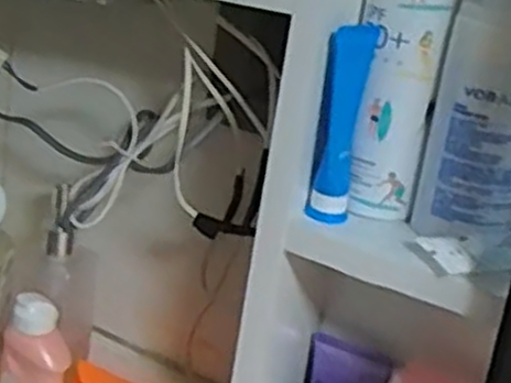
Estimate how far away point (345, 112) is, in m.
0.401
